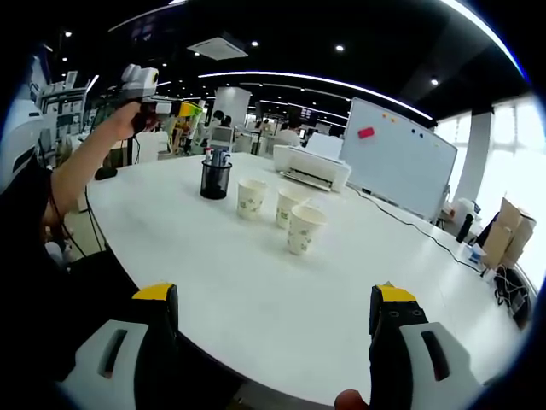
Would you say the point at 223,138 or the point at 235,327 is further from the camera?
the point at 223,138

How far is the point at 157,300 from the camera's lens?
0.243ft

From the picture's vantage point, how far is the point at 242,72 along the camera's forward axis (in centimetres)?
371.9

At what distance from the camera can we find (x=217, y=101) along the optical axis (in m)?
4.65

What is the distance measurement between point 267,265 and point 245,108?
573.1 centimetres

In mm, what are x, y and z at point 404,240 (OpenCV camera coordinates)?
(498, 127, 545)

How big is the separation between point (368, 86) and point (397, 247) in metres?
4.23

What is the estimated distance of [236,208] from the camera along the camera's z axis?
0.47 metres

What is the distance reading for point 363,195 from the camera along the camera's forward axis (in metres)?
1.03

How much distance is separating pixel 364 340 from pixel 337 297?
0.305 feet

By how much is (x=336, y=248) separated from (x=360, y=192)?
2.692 feet

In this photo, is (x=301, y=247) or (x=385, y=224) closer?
(x=301, y=247)

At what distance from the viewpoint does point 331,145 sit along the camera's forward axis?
3.628 ft

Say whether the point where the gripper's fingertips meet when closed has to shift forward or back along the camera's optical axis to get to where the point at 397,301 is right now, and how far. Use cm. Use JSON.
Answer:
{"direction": "back", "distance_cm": 5.3}

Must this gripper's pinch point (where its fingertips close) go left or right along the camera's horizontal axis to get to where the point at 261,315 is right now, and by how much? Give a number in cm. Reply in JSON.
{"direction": "left", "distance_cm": 2.9}

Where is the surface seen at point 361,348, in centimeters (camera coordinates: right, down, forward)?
(12.1, 19.6, 16.9)

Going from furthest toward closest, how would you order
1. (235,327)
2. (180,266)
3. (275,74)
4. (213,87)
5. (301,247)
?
(213,87)
(275,74)
(301,247)
(180,266)
(235,327)

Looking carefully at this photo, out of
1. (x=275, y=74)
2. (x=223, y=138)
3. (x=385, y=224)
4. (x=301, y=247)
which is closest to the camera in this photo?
(x=301, y=247)

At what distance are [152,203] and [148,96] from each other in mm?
268

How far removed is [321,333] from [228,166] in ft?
1.48

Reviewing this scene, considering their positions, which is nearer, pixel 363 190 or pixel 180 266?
pixel 180 266

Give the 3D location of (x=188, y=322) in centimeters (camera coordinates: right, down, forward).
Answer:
(-10.5, 14.1, 16.7)

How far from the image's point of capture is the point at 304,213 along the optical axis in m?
0.36

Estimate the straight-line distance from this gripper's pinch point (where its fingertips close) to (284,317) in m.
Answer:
0.13

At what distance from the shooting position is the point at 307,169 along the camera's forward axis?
37.07 inches

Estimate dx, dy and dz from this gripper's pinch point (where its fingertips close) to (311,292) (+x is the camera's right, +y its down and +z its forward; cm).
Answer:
(4.9, 8.4, 13.7)

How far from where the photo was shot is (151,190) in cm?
44.8
